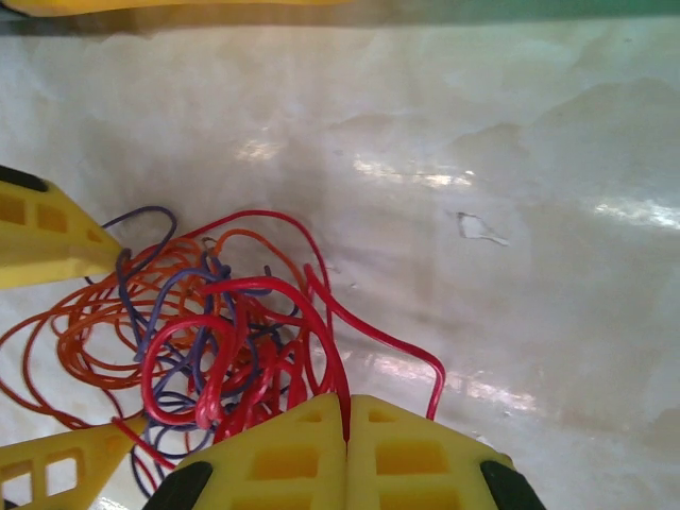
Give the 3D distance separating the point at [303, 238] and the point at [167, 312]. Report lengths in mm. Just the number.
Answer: 62
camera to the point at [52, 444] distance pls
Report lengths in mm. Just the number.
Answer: 115
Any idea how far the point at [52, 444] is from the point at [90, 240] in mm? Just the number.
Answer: 70
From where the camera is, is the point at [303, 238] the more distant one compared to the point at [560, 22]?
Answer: yes
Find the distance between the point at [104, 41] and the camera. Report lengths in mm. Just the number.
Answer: 163
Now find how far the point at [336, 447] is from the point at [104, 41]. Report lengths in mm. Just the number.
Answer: 177
